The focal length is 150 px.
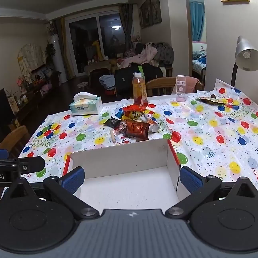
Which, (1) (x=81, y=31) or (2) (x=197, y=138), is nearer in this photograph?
(2) (x=197, y=138)

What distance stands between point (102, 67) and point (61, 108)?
145.3 centimetres

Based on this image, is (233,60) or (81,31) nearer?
(233,60)

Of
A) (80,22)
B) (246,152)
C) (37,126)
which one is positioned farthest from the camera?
(80,22)

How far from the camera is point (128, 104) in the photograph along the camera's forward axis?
78.4 centimetres

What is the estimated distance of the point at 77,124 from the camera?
27.89 inches

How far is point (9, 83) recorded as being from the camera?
2.245 meters

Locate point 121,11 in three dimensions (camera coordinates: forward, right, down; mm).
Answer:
(3670, -272, -3808)

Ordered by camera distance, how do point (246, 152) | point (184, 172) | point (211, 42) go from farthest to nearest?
point (211, 42) → point (246, 152) → point (184, 172)

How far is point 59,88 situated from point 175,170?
434.8cm

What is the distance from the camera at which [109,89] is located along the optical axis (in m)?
2.768

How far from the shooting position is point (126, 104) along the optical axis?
0.795 m

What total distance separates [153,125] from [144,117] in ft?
0.252

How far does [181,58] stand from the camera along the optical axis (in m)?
2.075

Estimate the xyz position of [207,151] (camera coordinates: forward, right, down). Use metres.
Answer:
(0.451, 0.266, 0.077)

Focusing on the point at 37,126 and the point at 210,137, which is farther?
the point at 37,126

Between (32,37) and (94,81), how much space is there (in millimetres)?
2368

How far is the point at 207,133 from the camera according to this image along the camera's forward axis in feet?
1.726

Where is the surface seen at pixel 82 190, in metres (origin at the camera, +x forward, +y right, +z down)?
(0.393, -0.136, 0.178)

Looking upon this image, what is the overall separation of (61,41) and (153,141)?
16.921 feet

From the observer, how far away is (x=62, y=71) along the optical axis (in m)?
4.314

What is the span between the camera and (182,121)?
2.031ft

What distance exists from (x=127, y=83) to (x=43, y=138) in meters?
1.608
